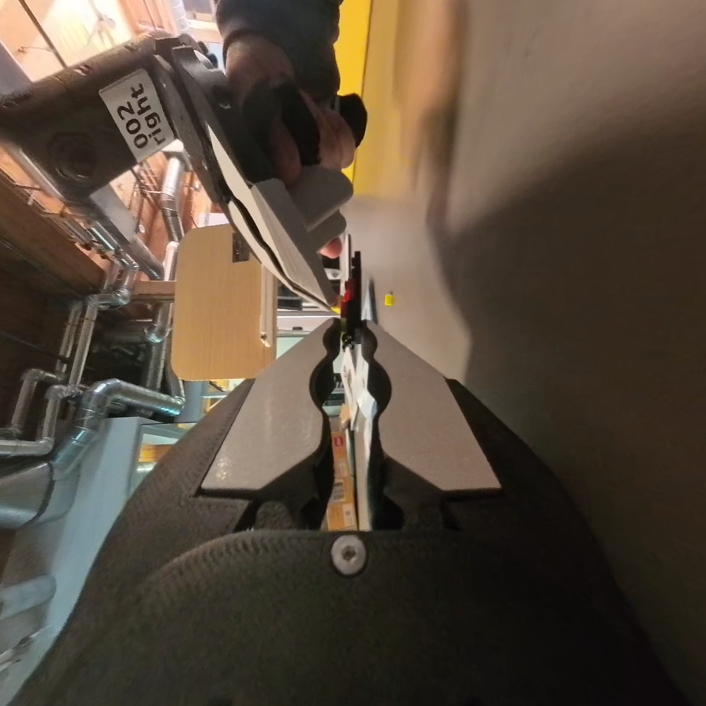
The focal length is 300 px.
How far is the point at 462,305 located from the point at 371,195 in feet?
0.858

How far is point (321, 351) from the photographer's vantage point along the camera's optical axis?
108mm

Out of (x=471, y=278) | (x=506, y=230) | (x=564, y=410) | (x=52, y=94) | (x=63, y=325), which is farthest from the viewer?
(x=63, y=325)

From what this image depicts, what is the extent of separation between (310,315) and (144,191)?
260.6 centimetres

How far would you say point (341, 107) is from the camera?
0.199m

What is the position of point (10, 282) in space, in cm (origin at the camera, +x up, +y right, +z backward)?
(60.6, -295.3, -255.1)

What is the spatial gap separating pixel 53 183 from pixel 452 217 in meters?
0.205

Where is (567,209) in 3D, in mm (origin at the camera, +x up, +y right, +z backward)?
(34, 51, -70)

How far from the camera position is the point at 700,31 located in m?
0.046

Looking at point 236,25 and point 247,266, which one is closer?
point 236,25

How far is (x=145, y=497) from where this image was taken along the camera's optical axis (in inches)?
2.45

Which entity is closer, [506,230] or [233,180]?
[506,230]

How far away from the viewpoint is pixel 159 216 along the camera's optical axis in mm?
4696

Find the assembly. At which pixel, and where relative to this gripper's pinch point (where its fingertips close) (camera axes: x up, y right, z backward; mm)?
(354, 294), offset (14, 1, 5)

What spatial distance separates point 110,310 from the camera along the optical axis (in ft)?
10.437

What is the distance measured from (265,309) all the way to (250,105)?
1.491ft

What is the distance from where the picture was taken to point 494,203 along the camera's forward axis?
99 mm

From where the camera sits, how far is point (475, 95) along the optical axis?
0.362 feet
